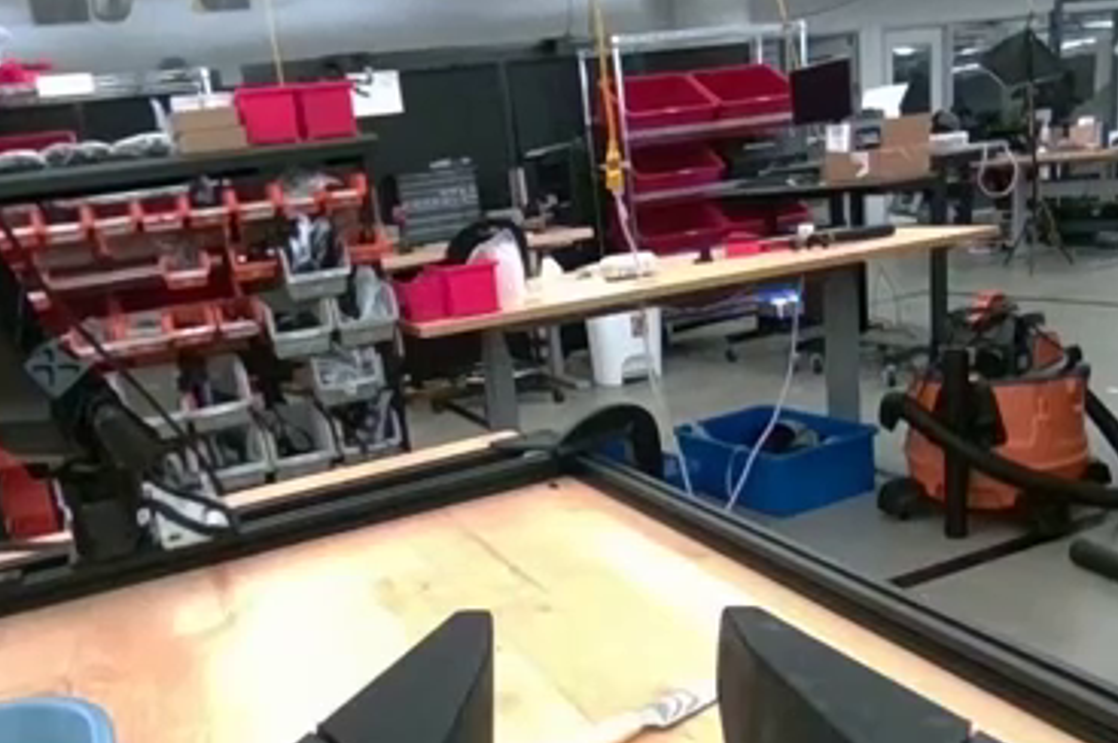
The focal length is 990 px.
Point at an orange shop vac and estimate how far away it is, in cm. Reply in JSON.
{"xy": [1000, 400], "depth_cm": 239.8}
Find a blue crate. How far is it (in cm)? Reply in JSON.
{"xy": [811, 476], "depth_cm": 288.4}
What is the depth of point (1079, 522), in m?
2.47
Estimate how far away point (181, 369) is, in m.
2.23
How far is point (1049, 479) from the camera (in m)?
2.37
